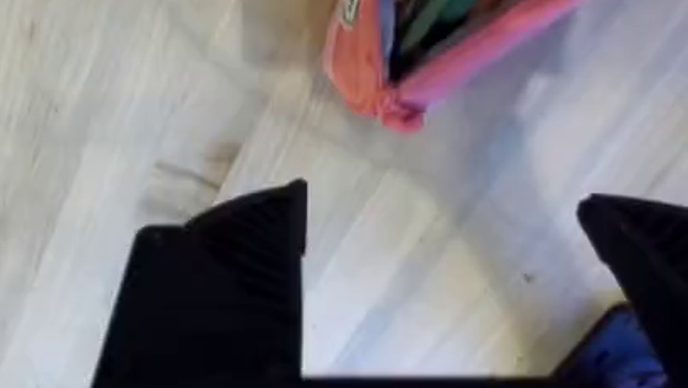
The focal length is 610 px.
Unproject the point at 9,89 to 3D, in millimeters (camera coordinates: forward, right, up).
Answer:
(374, -212, 66)

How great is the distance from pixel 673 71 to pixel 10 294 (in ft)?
1.555

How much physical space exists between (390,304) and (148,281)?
1.064ft

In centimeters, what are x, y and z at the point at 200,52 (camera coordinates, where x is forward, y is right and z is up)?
(36.6, -8.8, 8.6)

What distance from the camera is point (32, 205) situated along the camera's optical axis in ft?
1.346

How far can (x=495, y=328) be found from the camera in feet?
1.524

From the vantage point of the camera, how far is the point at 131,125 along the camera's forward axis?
0.385 metres

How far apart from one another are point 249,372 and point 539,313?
0.374 meters

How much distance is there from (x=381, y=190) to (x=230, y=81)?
0.122 m

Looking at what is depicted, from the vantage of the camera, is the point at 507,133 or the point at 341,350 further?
the point at 341,350

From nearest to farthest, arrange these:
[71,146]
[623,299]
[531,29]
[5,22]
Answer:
[531,29] < [5,22] < [71,146] < [623,299]

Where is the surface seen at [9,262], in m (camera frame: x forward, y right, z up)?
(0.430, -0.242, -0.050)

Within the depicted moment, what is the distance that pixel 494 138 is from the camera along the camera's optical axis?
396mm

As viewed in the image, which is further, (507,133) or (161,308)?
(507,133)

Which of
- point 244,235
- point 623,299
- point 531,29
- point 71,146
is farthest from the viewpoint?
point 623,299

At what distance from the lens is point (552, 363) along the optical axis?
48.1cm

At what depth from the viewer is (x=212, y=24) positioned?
0.358 meters

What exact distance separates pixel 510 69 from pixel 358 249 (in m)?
0.156

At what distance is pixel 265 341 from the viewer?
0.434 ft

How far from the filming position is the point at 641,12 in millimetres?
363

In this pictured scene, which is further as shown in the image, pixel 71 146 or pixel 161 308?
pixel 71 146

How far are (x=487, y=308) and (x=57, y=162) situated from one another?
1.042 ft

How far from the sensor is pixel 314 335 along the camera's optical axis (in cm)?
46.4
